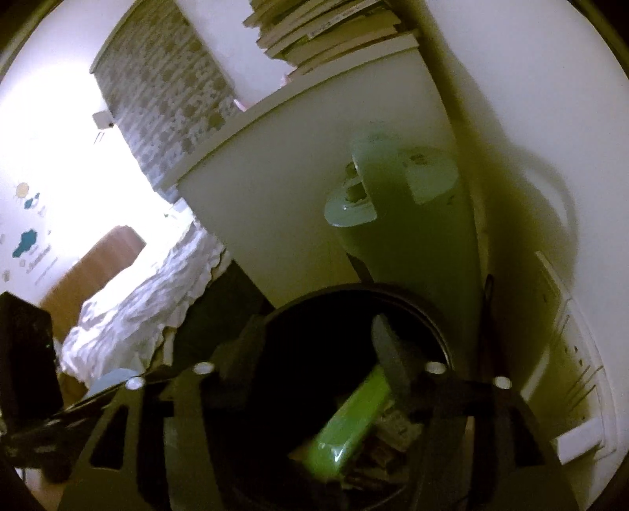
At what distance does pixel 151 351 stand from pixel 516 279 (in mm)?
888

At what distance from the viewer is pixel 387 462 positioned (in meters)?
0.265

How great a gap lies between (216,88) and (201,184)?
1.401 metres

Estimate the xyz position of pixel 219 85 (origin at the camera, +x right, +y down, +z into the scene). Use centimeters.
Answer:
(-66.8, -123.3, 125.5)

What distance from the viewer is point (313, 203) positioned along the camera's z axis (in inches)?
17.71

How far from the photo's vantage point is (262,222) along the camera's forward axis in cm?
49.8

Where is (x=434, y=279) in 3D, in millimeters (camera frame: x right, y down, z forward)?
(138, 19, 260)

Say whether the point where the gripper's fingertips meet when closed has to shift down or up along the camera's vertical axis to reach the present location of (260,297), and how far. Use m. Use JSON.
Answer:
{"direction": "down", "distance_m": 0.106}

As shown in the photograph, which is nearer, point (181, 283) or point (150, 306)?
point (150, 306)

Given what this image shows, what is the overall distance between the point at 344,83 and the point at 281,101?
4.18 inches

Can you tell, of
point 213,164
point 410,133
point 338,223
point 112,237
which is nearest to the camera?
point 338,223

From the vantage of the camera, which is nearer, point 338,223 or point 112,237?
point 338,223

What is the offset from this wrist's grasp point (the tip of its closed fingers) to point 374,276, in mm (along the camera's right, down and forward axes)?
(67, -21, 146)

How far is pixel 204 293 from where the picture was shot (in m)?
0.783

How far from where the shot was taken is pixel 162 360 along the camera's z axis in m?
0.565

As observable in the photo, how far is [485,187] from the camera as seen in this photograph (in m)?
0.329

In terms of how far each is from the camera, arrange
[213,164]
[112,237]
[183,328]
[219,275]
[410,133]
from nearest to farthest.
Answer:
[410,133], [213,164], [183,328], [219,275], [112,237]

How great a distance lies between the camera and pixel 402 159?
295 millimetres

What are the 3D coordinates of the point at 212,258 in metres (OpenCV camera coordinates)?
(-0.396, -0.020, 0.882)

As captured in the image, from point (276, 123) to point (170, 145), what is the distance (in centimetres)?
181.1

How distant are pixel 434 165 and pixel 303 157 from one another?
0.230m

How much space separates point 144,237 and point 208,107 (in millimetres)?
1785

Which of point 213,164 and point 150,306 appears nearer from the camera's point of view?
point 213,164

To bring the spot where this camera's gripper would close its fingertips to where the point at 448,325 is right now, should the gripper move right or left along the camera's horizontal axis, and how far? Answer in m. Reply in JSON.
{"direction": "right", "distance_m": 0.123}

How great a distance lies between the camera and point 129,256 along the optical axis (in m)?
2.125

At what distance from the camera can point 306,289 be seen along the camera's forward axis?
608mm

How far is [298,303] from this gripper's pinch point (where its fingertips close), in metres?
0.184
